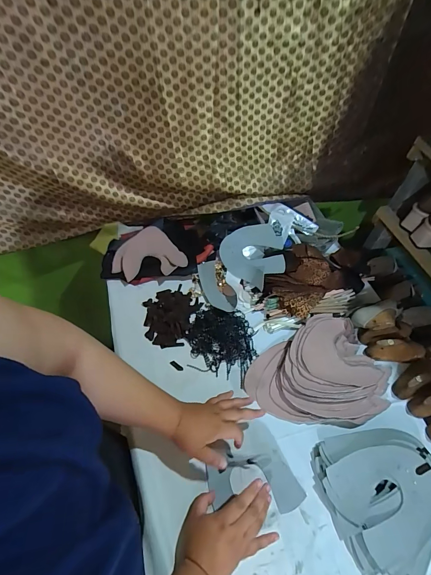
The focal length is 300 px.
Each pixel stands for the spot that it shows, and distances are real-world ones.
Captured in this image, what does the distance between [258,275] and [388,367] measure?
1.210ft

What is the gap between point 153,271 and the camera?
0.805 m

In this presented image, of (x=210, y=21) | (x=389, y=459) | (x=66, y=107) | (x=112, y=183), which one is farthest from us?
(x=112, y=183)

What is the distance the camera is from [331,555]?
0.492m

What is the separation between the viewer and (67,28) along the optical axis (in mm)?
576

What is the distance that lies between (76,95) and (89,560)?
2.585 feet

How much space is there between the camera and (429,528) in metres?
0.487

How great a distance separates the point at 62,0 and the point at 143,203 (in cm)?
44.1

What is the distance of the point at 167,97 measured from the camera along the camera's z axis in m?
0.706

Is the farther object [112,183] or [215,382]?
[112,183]

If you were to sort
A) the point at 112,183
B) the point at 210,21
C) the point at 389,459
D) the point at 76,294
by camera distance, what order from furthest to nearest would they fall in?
the point at 76,294
the point at 112,183
the point at 210,21
the point at 389,459

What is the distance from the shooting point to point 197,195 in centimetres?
92.3

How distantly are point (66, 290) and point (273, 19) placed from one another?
2.995 feet

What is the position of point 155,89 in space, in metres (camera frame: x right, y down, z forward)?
(-0.138, -0.455, 0.695)

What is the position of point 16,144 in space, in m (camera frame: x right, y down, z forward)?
(-0.446, -0.319, 0.678)

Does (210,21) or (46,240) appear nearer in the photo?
(210,21)

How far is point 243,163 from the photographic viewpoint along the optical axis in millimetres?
863

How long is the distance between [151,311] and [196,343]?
0.136 m

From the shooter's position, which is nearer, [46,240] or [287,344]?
[287,344]

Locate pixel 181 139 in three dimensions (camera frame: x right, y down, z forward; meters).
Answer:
(-0.088, -0.383, 0.786)

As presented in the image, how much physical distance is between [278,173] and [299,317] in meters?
0.443

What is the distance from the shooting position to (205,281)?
0.814 meters

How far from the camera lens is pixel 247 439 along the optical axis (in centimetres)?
59.1
